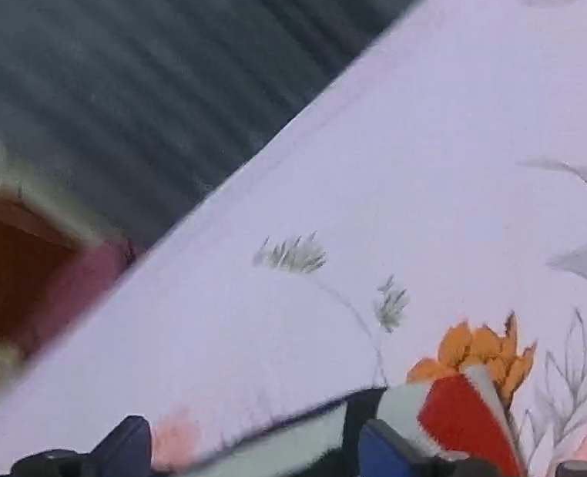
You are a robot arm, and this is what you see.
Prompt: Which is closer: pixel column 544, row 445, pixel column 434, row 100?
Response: pixel column 544, row 445

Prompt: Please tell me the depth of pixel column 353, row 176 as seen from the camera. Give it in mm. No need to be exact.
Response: approximately 324 millimetres

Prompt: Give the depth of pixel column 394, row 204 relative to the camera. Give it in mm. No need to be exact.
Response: approximately 281 millimetres

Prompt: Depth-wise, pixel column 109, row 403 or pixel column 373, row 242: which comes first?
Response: pixel column 373, row 242

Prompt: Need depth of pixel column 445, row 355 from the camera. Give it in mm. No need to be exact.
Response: approximately 201 millimetres

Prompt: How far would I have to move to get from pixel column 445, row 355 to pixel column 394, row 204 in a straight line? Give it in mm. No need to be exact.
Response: approximately 99 millimetres

